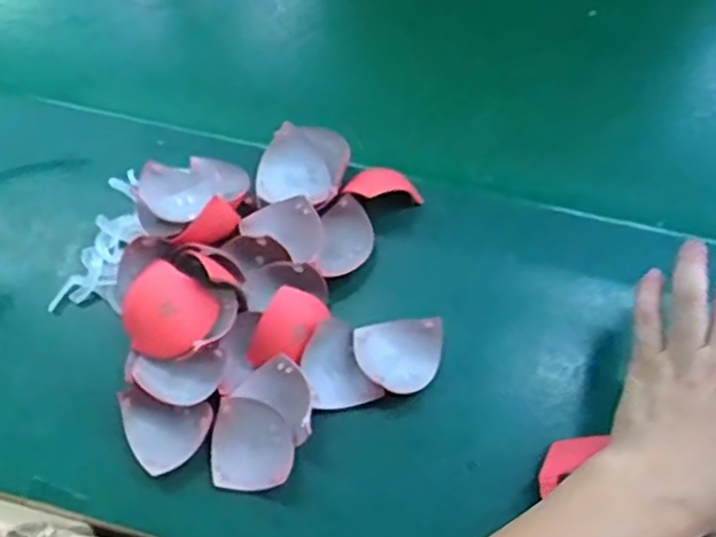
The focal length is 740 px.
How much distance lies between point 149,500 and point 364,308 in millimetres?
196

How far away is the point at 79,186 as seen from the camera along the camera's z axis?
1.921ft

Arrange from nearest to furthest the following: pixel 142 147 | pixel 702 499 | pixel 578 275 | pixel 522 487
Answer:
pixel 702 499 < pixel 522 487 < pixel 578 275 < pixel 142 147

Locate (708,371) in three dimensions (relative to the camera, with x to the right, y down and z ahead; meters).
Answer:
(0.193, 0.056, 0.407)

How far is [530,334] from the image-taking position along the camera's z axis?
1.730 feet

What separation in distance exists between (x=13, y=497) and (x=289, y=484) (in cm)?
18.3

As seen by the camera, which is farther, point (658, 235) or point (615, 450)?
point (658, 235)

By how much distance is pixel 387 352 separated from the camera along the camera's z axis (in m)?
0.50

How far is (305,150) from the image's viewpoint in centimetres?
55.7

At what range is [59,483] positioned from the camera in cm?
48.8

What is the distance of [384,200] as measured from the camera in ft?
1.77

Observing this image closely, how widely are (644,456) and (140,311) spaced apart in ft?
1.08

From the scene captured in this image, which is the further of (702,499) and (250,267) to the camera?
(250,267)

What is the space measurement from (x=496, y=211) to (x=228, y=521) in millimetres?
291

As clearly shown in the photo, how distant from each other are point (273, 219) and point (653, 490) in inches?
11.75

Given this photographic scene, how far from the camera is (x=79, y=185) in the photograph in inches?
23.07

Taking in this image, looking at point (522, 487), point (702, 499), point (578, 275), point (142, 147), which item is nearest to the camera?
point (702, 499)

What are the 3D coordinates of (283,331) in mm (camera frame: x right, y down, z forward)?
(-50, 42, 496)

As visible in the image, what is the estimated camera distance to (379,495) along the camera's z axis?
48.2cm

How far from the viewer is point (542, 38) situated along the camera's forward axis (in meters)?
0.79

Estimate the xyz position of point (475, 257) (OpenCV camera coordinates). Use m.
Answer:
(0.088, -0.008, 0.550)

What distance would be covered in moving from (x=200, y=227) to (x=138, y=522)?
0.20m

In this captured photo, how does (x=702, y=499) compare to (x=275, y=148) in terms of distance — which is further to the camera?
(x=275, y=148)
